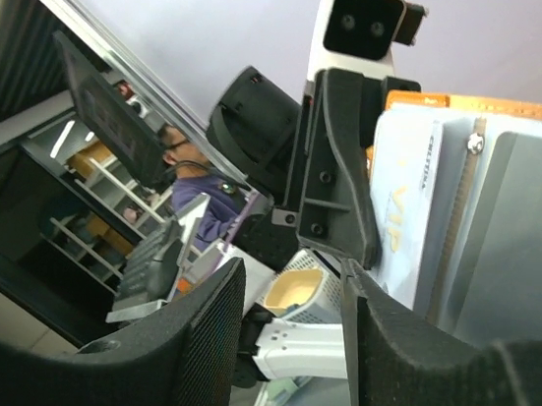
From the look of it, the spot at (366,308) is 9.6 centimetres from the camera.
The camera sees the spot at (52,155) at a depth of 435.9 centimetres.
The spot at (433,112) and the spot at (142,73) differ in depth, and the closer of them is the spot at (433,112).
The camera's distance to the spot at (294,357) comes out to 49.3 centimetres.
Straight-line distance, the spot at (99,115) to the spot at (366,308): 71.9 centimetres.
